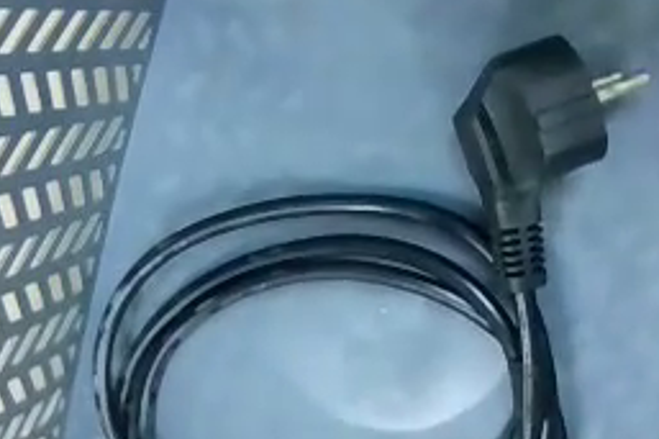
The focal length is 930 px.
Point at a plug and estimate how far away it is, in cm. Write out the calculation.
Pixel: (534, 127)
Edges: (454, 118), (565, 175)
Apparent span = sqrt((565 - 454)^2 + (175 - 118)^2) = 125 px
Physical span ≈ 3.4 cm
Depth = focal length * physical span / apparent span = 930 * 3.4 / 125 = 25.3 cm
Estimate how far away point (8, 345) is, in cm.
28.5
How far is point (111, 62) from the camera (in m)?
0.276
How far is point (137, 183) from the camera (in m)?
0.312
